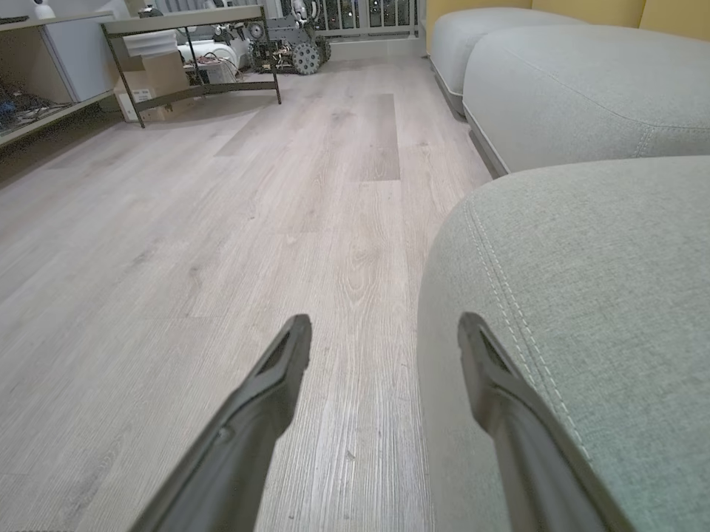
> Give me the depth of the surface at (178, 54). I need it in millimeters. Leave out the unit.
2123
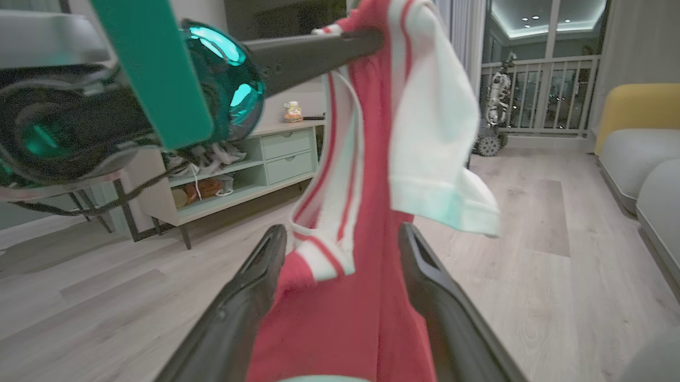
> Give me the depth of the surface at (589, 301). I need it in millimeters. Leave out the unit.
906
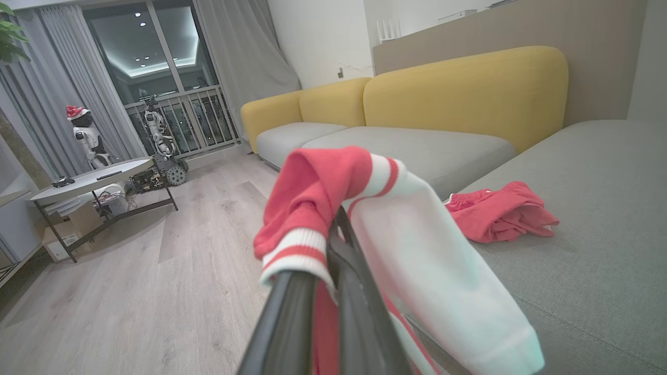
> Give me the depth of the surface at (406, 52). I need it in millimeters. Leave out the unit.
1780
